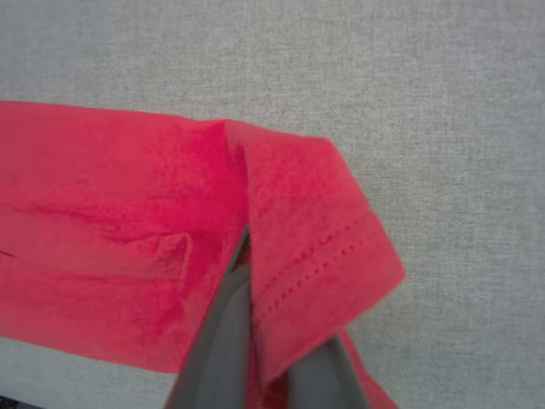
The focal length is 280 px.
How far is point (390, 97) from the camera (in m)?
0.131
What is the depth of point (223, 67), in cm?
14.4
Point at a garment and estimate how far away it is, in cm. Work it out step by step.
Location: (84, 206)
Edge pixels: (113, 361), (162, 115)
Size in the image = sqrt((162 - 113)**2 + (361 - 115)**2) = 251 px
Real size ~ 14.6 cm
Distance from the camera = focal length * real size / size in the image = 280 * 14.6 / 251 = 16.3 cm
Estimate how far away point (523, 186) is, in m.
0.123
